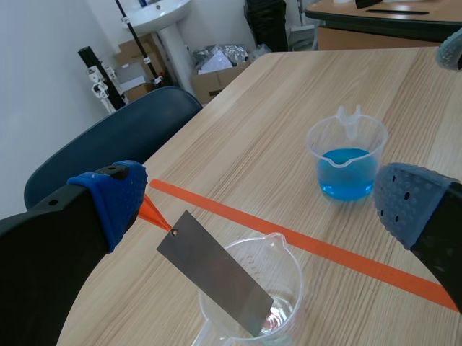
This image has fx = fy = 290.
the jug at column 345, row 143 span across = 8.9 cm
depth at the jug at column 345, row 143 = 40.5 cm
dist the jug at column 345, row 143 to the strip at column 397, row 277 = 19.0 cm
